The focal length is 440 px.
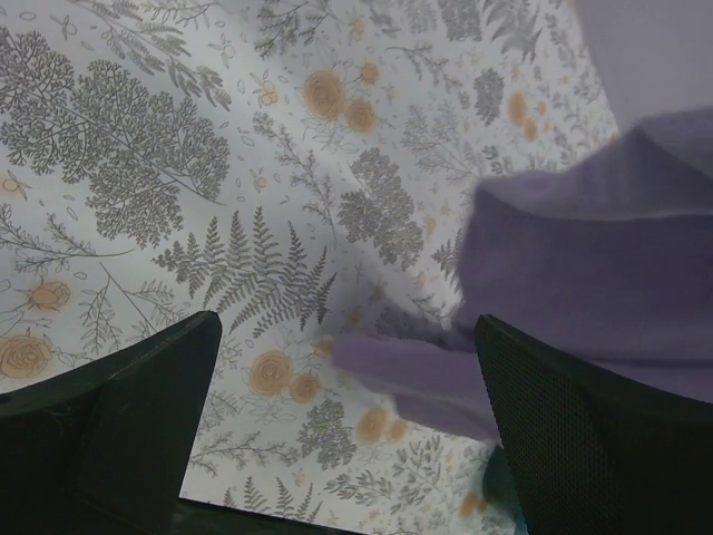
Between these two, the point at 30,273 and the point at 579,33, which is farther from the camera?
the point at 579,33

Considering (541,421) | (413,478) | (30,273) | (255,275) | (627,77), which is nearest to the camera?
(541,421)

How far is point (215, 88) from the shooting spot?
1.005ft

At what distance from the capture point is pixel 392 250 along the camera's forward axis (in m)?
0.44

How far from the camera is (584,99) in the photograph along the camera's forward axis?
63.0cm

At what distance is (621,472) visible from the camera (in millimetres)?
70

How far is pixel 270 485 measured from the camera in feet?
1.27

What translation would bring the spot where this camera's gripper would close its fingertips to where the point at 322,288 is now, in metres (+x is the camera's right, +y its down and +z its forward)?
(-0.021, -0.003, 0.241)

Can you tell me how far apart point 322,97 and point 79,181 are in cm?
19.4

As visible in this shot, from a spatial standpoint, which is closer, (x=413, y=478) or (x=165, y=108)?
(x=165, y=108)

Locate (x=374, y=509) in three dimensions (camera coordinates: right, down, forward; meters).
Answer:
(0.030, 0.265, 0.482)

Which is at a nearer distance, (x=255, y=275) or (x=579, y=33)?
(x=255, y=275)

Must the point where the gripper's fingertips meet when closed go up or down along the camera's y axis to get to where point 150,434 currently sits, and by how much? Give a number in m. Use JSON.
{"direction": "down", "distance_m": 0.020}

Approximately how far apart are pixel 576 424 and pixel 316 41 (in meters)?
0.35

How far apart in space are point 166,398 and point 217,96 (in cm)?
25.7

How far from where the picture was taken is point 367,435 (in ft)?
1.50

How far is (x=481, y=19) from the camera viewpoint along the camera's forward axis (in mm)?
467

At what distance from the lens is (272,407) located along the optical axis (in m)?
0.38

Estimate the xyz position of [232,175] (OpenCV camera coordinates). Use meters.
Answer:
(-0.086, -0.071, 0.324)

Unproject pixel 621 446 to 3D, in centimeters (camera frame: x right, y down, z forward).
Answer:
(4.4, 2.8, 7.0)

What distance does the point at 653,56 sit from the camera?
0.61 metres

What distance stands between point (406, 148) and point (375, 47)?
0.311 ft

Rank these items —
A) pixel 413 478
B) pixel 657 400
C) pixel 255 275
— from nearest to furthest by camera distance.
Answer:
pixel 657 400, pixel 255 275, pixel 413 478

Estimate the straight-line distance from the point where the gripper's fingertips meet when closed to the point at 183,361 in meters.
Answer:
0.05

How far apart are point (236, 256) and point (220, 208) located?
3.8 centimetres

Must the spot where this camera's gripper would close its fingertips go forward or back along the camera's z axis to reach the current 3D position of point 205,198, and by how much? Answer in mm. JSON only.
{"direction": "forward", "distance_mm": 165}
